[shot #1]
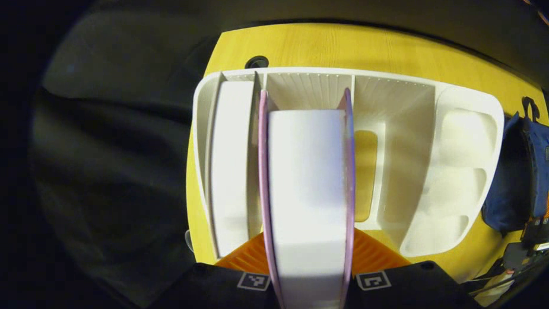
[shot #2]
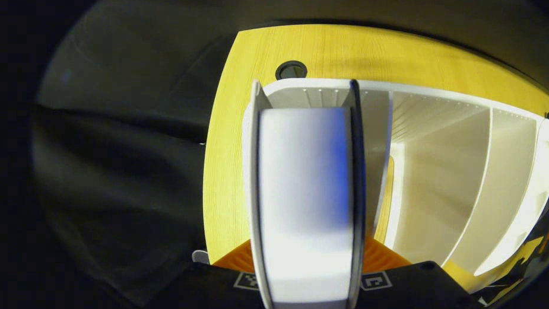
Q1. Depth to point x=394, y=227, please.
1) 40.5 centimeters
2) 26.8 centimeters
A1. 2

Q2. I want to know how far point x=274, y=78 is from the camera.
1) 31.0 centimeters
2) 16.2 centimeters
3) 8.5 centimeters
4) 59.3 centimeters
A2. 1

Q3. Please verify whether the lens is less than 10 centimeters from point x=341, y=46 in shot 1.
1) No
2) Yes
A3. 1

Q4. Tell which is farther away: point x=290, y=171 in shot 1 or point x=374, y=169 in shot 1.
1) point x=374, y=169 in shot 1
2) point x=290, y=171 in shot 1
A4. 1

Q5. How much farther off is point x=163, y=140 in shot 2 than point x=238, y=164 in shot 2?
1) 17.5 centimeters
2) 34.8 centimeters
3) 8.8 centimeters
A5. 1

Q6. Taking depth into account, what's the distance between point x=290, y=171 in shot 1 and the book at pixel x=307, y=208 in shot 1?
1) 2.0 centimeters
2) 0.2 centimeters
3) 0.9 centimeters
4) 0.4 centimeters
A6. 1

